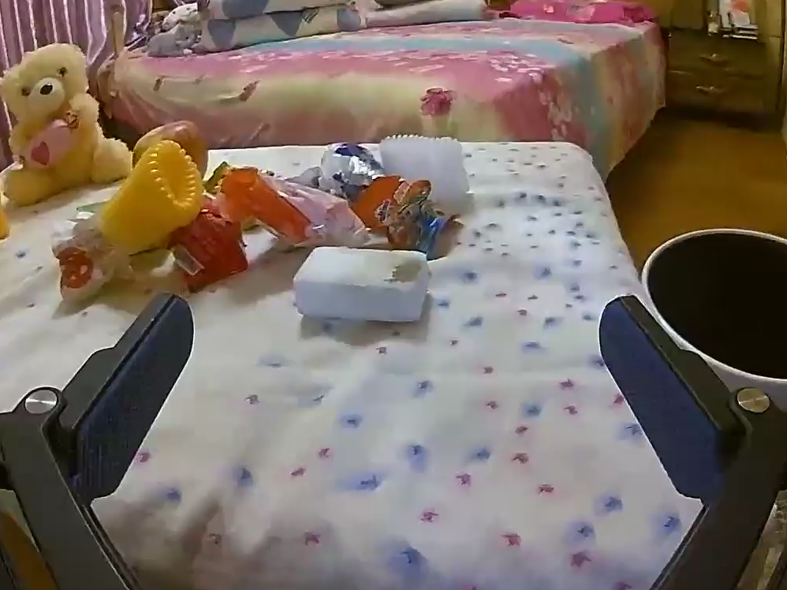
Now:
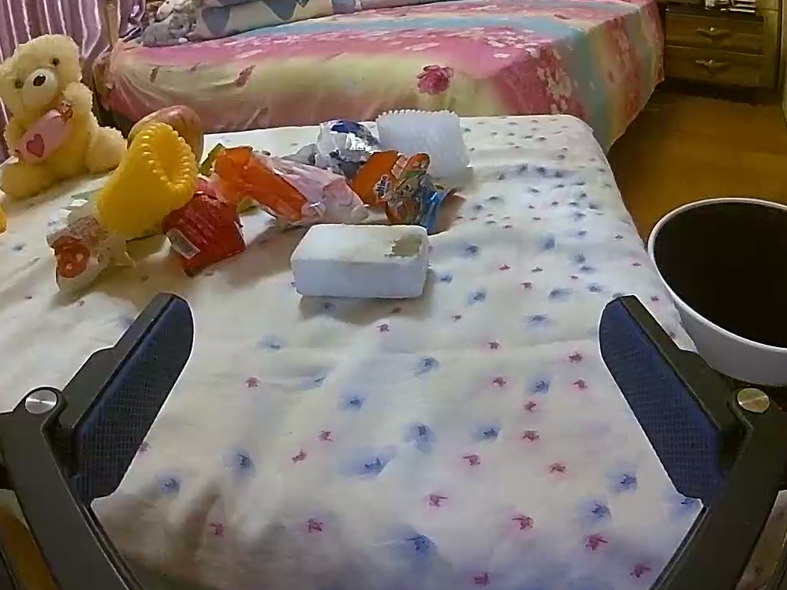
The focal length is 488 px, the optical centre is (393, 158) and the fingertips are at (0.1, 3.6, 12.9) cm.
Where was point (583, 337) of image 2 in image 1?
[576, 364]
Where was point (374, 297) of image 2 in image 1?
[373, 320]
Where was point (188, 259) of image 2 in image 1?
[192, 275]
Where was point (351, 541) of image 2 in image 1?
[345, 554]
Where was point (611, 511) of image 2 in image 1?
[596, 531]
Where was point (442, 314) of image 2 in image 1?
[439, 338]
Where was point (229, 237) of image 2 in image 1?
[233, 255]
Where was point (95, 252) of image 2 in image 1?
[100, 264]
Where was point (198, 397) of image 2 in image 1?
[199, 410]
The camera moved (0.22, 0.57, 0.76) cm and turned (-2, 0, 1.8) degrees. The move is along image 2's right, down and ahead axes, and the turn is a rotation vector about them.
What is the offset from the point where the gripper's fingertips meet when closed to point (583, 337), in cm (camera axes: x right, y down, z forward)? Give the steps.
In image 1: (576, 364)
Lens distortion: too large to triangulate
Depth ≈ 21.3 cm
Right of the camera ≈ 9.2 cm
Down from the camera ≈ 8.7 cm
From the fingertips = (right, down, depth) − fingertips = (9.2, 8.7, 21.3) − (0.1, 3.6, 12.9) = (9.1, 5.1, 8.4) cm
Between the fingers? no
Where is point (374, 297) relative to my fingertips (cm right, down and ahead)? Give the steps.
In image 1: (373, 320)
Lens distortion: small
Corrected for the turn = (373, 320) rotated by (2, 0, -1.8) degrees = (378, 302)
Parallax in y = 302 − 297 = 5 px, too small to triangulate
Depth ≈ 25.9 cm
Right of the camera ≈ -1.1 cm
Down from the camera ≈ 7.6 cm
From the fingertips = (right, down, depth) − fingertips = (-1.1, 7.6, 25.9) − (0.1, 3.6, 12.9) = (-1.2, 4.0, 13.0) cm
Between the fingers? no
